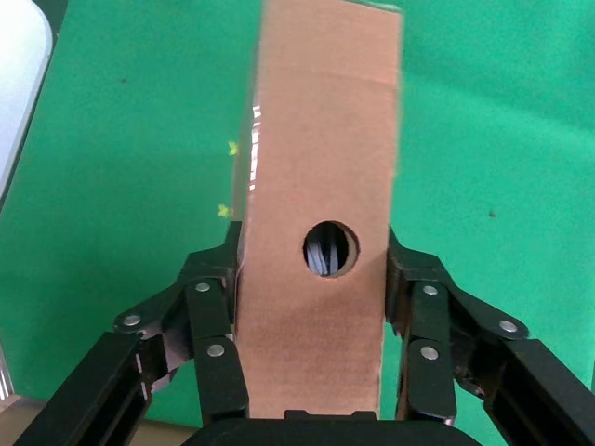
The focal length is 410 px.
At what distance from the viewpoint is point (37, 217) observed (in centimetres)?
35.5

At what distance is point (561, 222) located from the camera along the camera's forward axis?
1.337 ft

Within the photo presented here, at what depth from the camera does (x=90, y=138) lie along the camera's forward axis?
0.365 m

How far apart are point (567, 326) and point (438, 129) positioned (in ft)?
0.759

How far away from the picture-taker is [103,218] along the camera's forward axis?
36.2 cm

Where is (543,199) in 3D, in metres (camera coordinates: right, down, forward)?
(0.243, -0.024, 0.407)

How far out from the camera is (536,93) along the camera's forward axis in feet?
1.356

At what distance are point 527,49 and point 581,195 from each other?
15.7 centimetres

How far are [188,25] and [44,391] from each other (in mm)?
358

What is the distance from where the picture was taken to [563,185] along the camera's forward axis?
410 millimetres

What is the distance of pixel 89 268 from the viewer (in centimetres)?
35.8

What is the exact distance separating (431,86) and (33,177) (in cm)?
38.4

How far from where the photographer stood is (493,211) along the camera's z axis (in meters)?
0.400

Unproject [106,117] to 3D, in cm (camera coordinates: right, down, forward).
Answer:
(-17.6, -9.7, 36.8)
